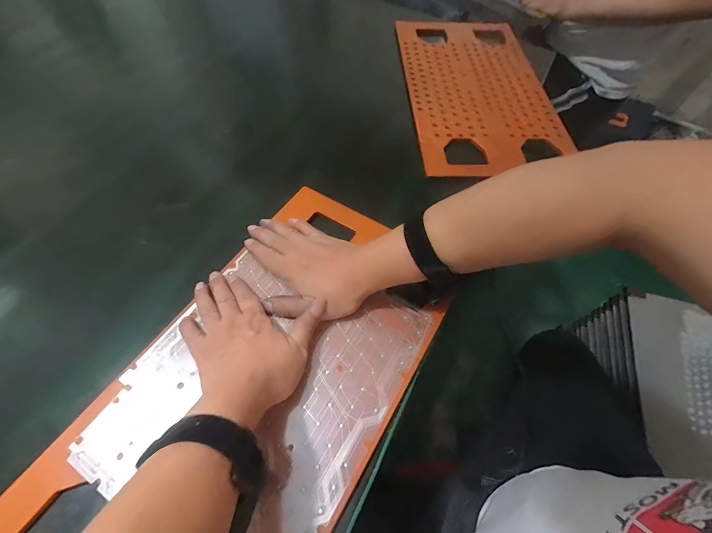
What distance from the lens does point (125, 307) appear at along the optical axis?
49.7 cm

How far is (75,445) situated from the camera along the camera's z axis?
29.3cm

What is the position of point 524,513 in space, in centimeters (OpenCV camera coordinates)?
(16.1, 23.7, 32.2)

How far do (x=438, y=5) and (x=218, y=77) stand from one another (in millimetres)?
1880

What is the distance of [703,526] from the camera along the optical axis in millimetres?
187

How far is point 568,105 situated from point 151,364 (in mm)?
1018

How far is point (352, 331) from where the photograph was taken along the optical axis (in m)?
0.354

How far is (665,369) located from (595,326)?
0.588 feet

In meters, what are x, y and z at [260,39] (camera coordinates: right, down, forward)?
(-0.325, -0.775, 1.149)

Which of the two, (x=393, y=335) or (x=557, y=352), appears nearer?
(x=393, y=335)

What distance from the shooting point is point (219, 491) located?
19.0cm

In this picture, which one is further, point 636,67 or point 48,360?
point 636,67

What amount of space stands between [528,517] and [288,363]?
26.8cm

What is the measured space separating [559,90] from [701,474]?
0.892 meters

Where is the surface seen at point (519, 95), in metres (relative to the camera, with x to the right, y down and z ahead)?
(0.280, -0.293, 0.576)

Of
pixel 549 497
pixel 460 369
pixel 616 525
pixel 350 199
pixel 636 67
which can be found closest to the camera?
pixel 616 525

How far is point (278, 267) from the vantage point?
1.248 feet

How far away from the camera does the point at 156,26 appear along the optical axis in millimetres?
1954

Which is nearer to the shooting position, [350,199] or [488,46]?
[488,46]

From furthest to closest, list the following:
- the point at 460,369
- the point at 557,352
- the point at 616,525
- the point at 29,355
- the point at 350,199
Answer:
the point at 350,199
the point at 460,369
the point at 557,352
the point at 29,355
the point at 616,525

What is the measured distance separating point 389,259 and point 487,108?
0.406m

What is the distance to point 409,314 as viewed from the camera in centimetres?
36.7

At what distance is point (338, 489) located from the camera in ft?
0.924
